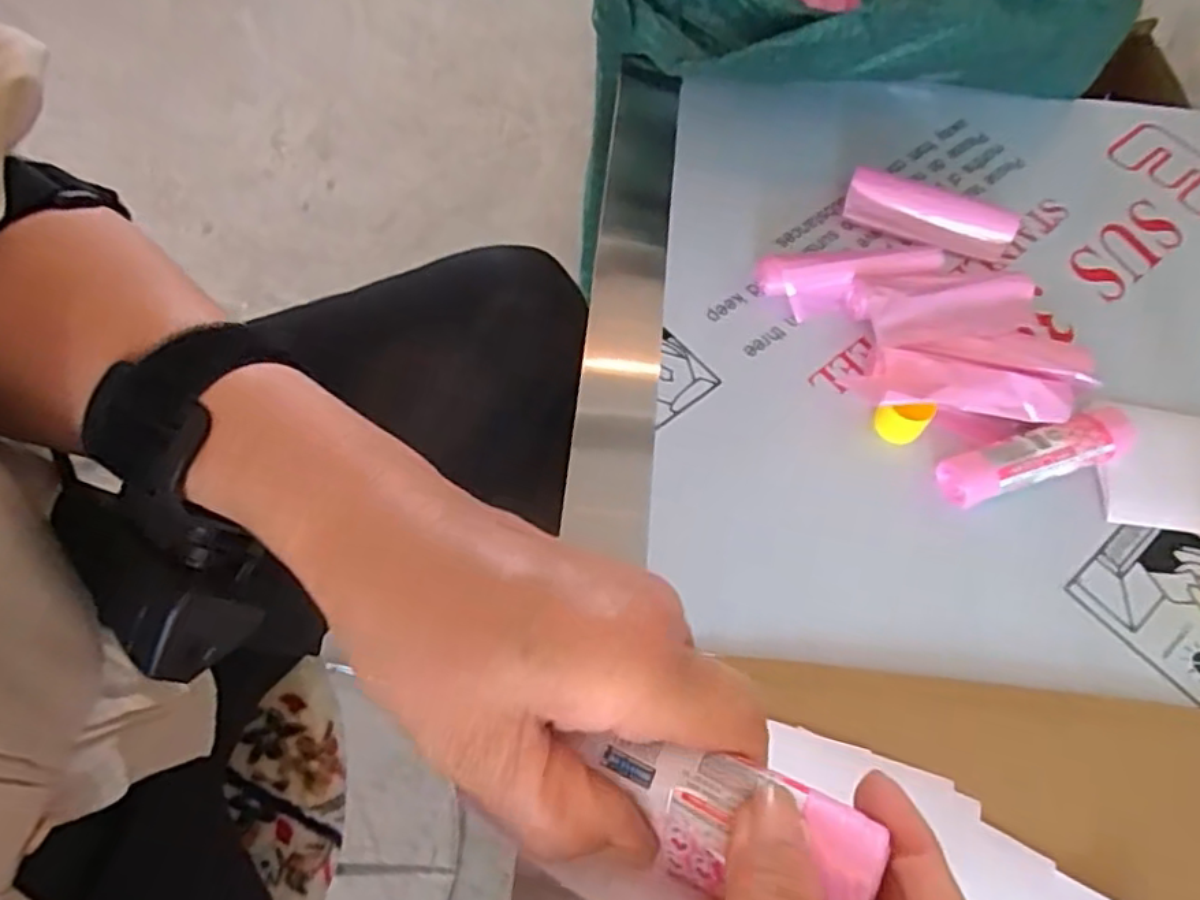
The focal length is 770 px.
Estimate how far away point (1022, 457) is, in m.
0.452
